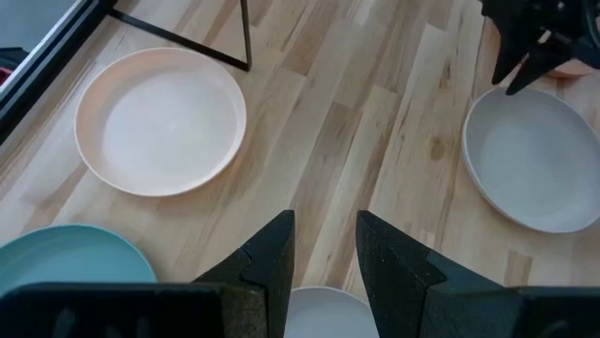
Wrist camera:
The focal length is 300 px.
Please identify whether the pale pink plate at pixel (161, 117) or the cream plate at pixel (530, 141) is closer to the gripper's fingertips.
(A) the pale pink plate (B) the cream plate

A

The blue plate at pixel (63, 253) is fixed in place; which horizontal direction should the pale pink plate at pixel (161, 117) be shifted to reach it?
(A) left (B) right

A

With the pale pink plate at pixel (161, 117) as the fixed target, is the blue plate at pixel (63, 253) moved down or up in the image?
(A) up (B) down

A

